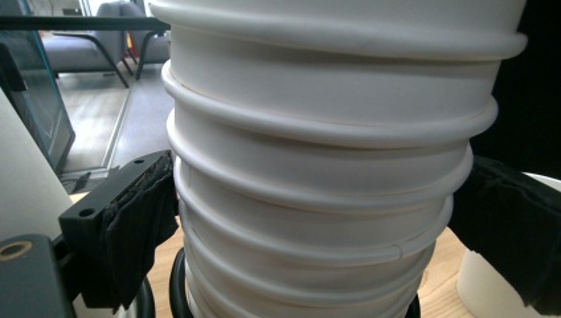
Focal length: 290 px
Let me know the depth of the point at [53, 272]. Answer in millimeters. Its depth is about 51mm.
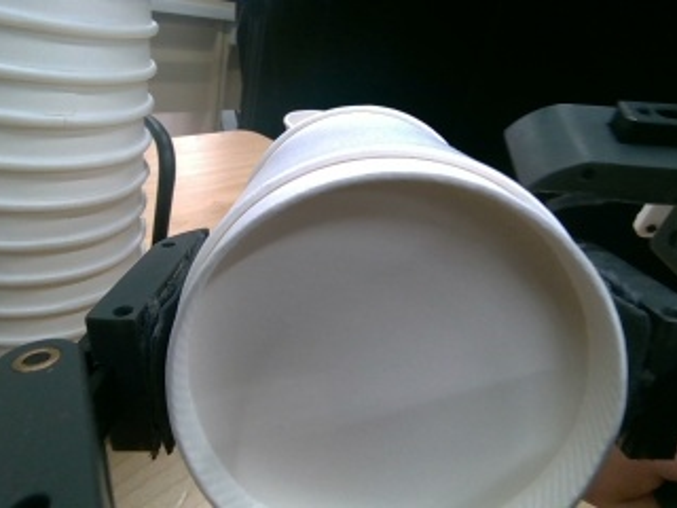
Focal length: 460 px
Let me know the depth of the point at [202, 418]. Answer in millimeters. Its depth is about 77mm.
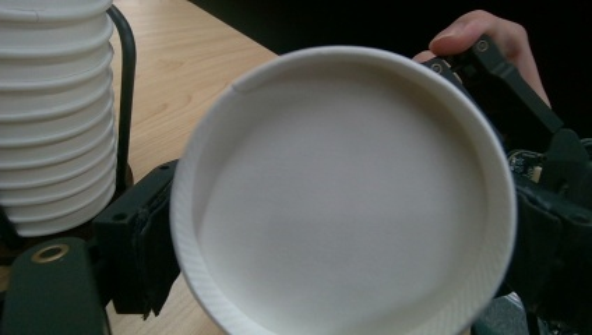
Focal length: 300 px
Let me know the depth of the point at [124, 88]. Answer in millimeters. Its depth is about 169mm.
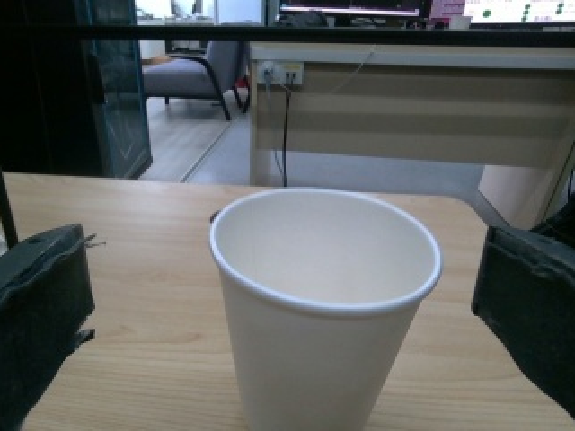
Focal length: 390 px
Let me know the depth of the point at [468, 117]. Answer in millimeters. Its depth is about 1536mm.
